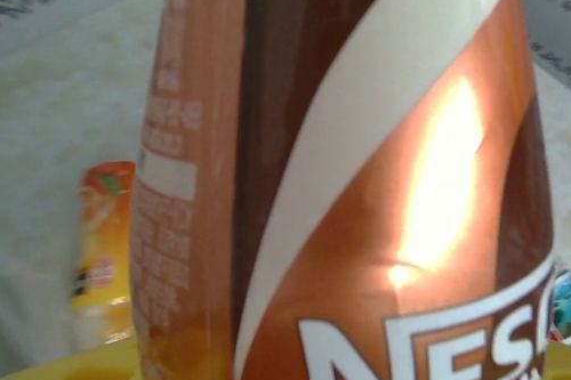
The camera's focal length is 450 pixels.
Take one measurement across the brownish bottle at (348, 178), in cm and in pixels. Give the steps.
Actual span: about 5.8 cm
Edges: (138, 178), (546, 178)
Apparent span = 546 - 138 = 408 px
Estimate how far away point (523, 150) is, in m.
0.059
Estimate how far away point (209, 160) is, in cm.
5.8
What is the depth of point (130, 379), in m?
0.068
